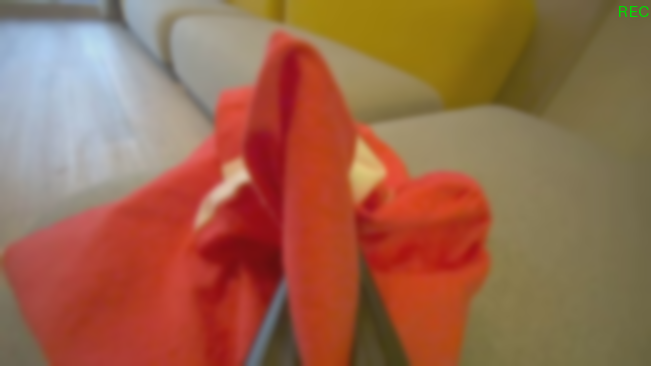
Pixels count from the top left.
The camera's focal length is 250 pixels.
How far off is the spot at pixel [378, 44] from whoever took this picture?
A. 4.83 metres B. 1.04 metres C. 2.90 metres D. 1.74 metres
B. 1.04 metres

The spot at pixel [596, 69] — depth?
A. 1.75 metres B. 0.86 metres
B. 0.86 metres

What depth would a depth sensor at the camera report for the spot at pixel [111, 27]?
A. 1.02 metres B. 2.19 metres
B. 2.19 metres

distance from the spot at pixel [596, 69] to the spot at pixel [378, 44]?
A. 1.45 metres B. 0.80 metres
B. 0.80 metres

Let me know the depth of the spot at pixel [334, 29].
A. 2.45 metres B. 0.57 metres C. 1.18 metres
C. 1.18 metres

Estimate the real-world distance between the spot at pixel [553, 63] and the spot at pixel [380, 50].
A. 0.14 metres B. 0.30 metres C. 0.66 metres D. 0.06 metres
C. 0.66 metres

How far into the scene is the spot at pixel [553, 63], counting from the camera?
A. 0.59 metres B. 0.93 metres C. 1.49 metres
B. 0.93 metres

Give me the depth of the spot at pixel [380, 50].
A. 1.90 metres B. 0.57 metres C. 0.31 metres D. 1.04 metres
D. 1.04 metres

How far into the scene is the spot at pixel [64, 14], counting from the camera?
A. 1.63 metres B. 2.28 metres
B. 2.28 metres

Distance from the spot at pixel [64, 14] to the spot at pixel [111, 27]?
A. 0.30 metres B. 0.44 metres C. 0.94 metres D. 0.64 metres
D. 0.64 metres

